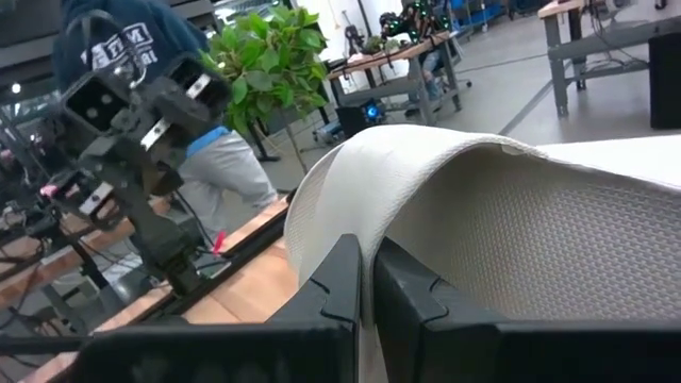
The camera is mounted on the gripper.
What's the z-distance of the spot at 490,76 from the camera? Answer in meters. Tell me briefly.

Around 4.37 m.

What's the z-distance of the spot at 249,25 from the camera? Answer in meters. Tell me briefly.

Around 0.51 m.

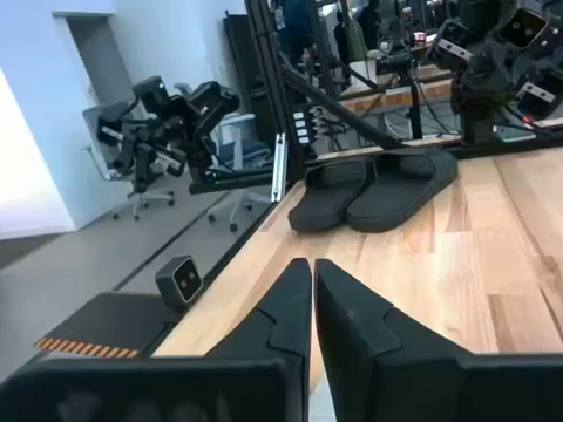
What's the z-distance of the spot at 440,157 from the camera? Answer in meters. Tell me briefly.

Around 0.60 m.

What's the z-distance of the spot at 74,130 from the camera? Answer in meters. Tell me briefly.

Around 3.90 m.

